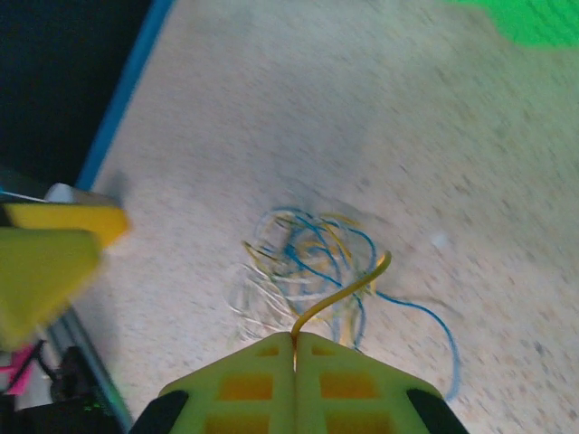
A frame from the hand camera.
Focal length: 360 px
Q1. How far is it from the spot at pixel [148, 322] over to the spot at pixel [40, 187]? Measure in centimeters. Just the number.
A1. 32.8

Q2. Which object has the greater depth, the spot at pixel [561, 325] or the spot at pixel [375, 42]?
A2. spot at pixel [375, 42]

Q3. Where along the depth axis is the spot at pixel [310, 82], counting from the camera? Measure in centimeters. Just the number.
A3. 29.7

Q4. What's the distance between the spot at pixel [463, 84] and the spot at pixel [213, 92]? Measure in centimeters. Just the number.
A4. 25.1

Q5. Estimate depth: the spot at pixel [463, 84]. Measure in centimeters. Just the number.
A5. 22.1

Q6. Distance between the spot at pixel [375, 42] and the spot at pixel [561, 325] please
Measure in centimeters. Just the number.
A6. 22.1

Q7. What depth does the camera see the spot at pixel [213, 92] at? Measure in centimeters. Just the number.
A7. 37.7

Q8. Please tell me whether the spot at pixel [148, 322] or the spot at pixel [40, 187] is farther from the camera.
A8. spot at pixel [40, 187]

